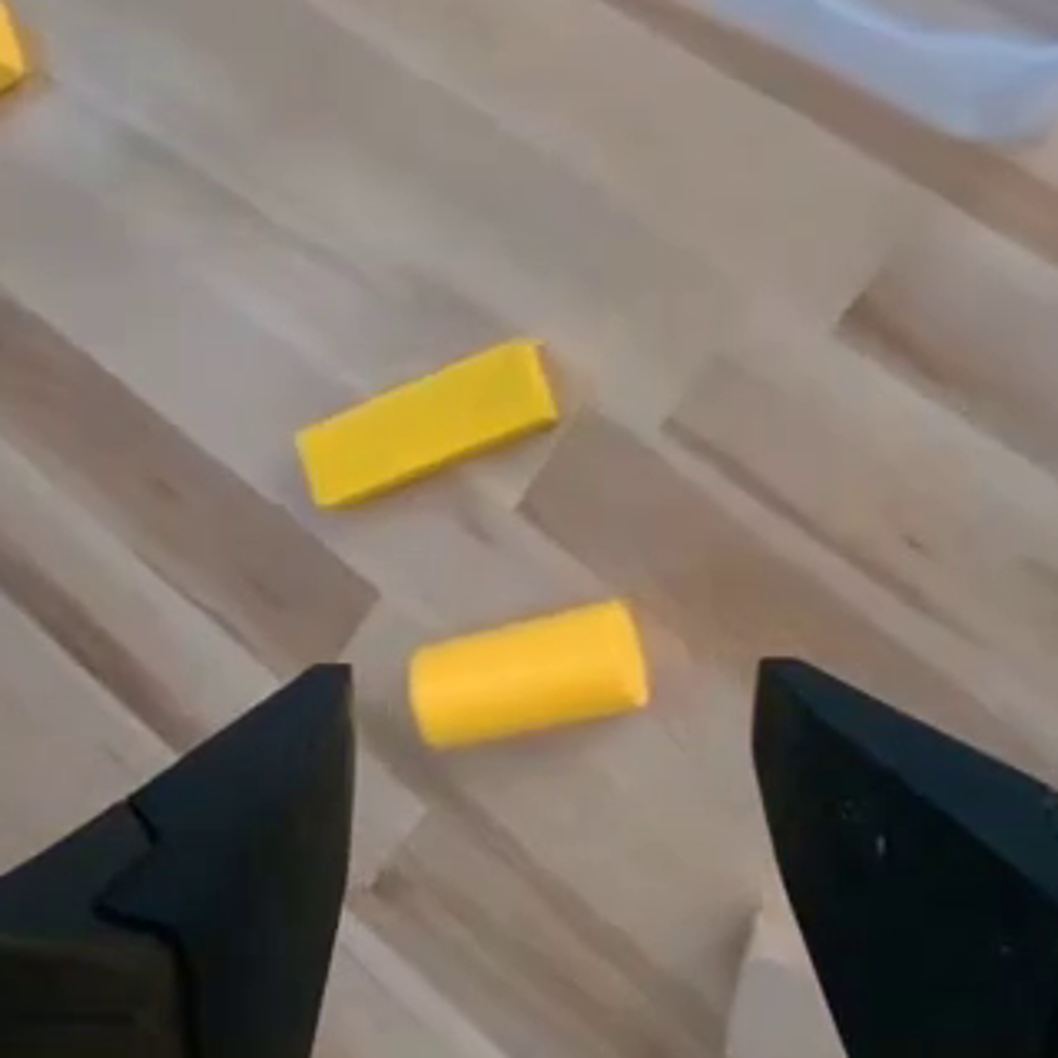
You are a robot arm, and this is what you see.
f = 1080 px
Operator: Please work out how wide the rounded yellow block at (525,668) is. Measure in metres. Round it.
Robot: 0.03 m
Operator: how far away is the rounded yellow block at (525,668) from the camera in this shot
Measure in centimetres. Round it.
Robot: 29 cm
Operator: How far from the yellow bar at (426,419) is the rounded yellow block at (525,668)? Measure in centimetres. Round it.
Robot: 8 cm
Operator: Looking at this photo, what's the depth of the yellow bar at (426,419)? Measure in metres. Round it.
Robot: 0.31 m
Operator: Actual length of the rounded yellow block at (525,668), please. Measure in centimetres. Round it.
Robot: 7 cm
